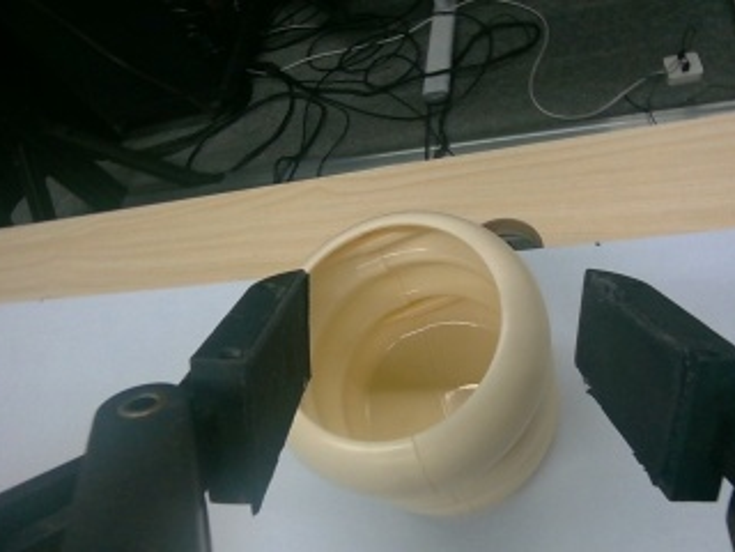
The point at (726, 109) vs the point at (520, 198), which is nearer the lens?
Answer: the point at (520, 198)
Please tell me the depth of the point at (393, 157) as seen from the camera. [cm]
Answer: 130.4cm
Roughly how far is the point at (446, 458) from the point at (219, 132) in the actual scene (cm)?
Answer: 164.0cm
How far would I have to move to get from the point at (453, 465) to the point at (393, 157) in a straight line (cm)?
Answer: 121.6cm
